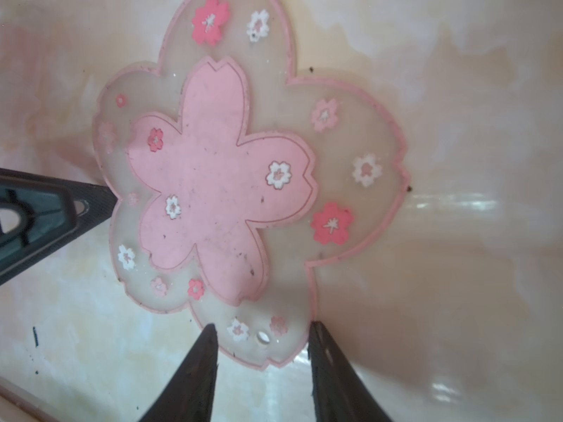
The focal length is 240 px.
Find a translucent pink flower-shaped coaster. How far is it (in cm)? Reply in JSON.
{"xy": [243, 154], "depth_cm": 10.1}
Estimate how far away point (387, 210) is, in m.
0.082
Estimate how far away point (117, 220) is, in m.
0.137
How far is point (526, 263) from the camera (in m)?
0.069
